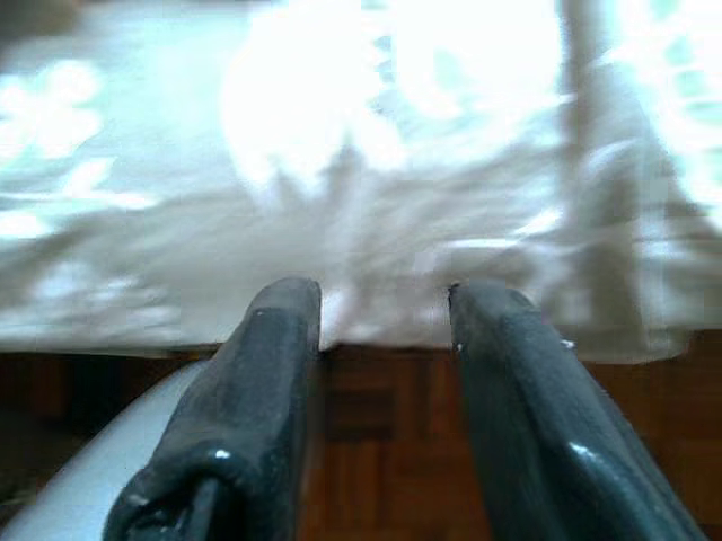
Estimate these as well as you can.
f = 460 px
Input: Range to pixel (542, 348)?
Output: Estimated at 6.6 cm.
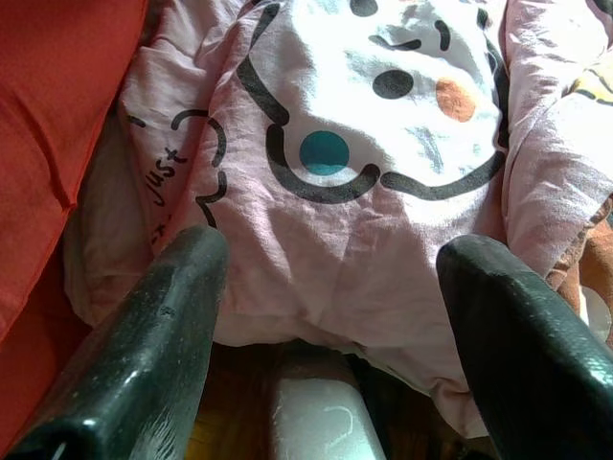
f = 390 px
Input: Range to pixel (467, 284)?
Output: Estimated at 8.3 cm.
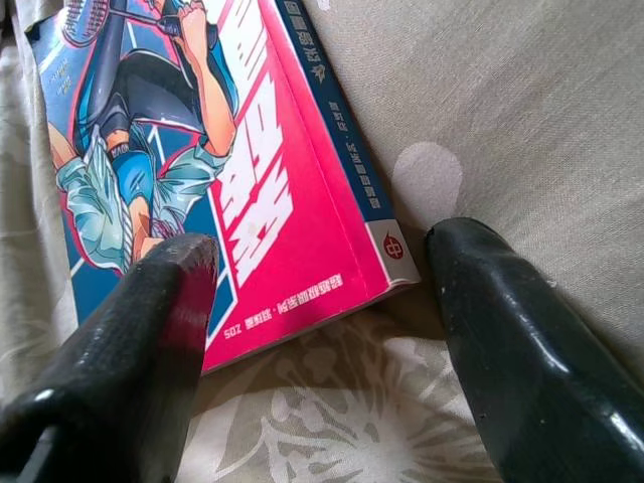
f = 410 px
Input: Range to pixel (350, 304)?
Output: Estimated at 9.5 cm.
